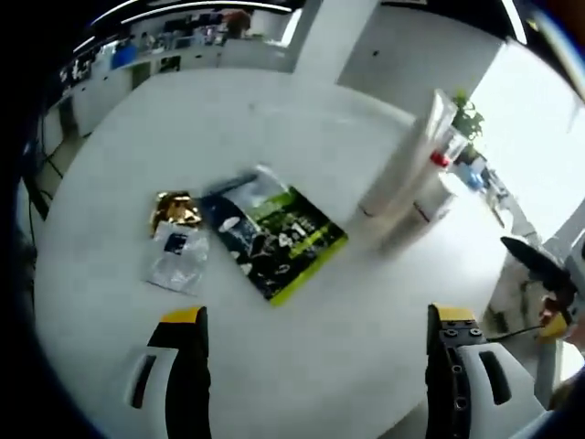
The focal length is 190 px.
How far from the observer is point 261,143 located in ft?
0.954

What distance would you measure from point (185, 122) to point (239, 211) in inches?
10.03

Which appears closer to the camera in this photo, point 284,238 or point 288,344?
point 288,344

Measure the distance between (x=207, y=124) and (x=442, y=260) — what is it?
47.7 cm

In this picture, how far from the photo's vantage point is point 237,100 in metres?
0.382

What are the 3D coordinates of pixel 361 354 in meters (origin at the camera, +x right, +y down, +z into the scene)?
(0.047, 0.122, 0.149)

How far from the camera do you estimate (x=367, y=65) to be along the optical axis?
82.98 inches

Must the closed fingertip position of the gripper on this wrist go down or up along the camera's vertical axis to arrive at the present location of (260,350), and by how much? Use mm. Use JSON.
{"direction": "down", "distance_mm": 51}

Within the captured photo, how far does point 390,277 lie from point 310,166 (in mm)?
195

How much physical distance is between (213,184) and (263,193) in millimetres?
64

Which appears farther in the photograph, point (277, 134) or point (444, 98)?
point (277, 134)

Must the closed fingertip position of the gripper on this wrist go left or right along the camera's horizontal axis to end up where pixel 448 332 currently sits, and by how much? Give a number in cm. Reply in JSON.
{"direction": "right", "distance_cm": 6.3}

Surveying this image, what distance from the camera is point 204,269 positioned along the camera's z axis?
153 mm

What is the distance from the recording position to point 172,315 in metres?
0.077

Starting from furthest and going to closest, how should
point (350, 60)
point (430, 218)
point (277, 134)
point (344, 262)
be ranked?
point (350, 60)
point (277, 134)
point (344, 262)
point (430, 218)

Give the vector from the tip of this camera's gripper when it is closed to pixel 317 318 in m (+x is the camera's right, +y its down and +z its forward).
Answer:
(0.008, 0.034, 0.037)

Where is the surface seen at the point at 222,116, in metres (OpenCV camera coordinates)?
(-0.177, -0.217, 0.314)

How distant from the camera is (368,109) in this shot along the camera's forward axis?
2.284 feet

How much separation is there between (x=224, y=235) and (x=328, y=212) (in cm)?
12.8

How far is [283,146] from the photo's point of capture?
302mm

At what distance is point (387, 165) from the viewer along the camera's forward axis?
17.3 cm

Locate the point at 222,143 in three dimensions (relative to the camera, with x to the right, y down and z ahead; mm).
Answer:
(-140, -129, 263)

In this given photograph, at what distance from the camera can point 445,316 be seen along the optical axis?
7.4 cm

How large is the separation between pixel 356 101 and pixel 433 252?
0.743 meters

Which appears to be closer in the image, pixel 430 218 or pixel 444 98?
pixel 444 98

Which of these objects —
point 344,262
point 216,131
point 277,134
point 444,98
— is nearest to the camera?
point 444,98

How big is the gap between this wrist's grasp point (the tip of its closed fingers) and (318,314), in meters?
0.051
